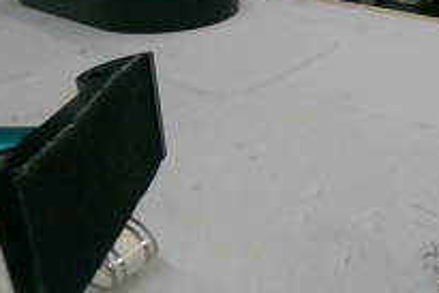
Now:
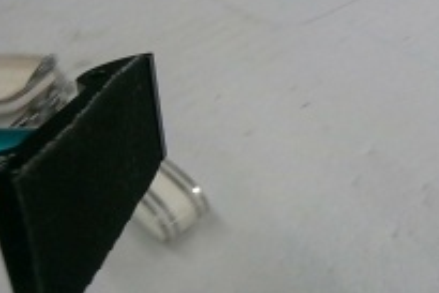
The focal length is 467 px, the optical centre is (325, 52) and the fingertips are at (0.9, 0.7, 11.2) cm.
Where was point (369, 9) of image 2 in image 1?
[309, 75]
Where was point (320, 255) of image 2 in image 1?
[274, 286]
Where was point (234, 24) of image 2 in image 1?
[179, 97]
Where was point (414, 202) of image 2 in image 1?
[363, 229]
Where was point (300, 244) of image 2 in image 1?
[254, 279]
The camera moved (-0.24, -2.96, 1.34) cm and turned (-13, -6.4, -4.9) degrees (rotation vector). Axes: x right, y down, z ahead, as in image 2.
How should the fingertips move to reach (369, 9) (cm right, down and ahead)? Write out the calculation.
Match in image 1: (309, 75)
Lens distortion: small
Without the rotation = (309, 75) rotated by (13, 6.4, 4.9) degrees = (364, -31)
Parallax in y = -31 - 9 = -40 px
Pixels from centre = -31 - 52 = -83 px
Depth = (focal length * move down - pixels from centre * move ahead) / parallax = (467 * (-2.96) - (-83) * 1.34) / (-40) = (-1382.32 - (-111.22)) / (-40) = -1271.1 / (-40) = 31.8 cm
Right of the camera = (x - centre x) * depth / focal length = (369 - 325) * 31.8 / 467 = 3.0 cm
Down from the camera = (y - centre y) * depth / focal length = (9 - 52) * 31.8 / 467 = -2.9 cm
From the fingertips = (right, down, depth) - fingertips = (3.0, -2.9, 31.8) - (0.9, 0.7, 11.2) = (2.1, -3.6, 20.6) cm
Would the fingertips close on that exact spot? no
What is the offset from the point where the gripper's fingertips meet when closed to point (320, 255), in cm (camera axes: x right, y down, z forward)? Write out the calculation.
Match in image 1: (274, 286)
Lens distortion: small
Without the rotation = (274, 286) rotated by (13, 6.4, 4.9) degrees = (315, 161)
Parallax in y = 161 - 255 = -94 px
Pixels from centre = 161 - 52 = 109 px
Depth = (focal length * move down - pixels from centre * move ahead) / parallax = (467 * (-2.96) - 109 * 1.34) / (-94) = (-1382.32 - 146.06) / (-94) = -1528.38 / (-94) = 16.3 cm
Right of the camera = (x - centre x) * depth / focal length = (320 - 325) * 16.3 / 467 = -0.2 cm
Down from the camera = (y - centre y) * depth / focal length = (255 - 52) * 16.3 / 467 = 7.1 cm
From the fingertips = (right, down, depth) - fingertips = (-0.2, 7.1, 16.3) - (0.9, 0.7, 11.2) = (-1.1, 6.4, 5.1) cm
Would the fingertips close on that exact spot? no
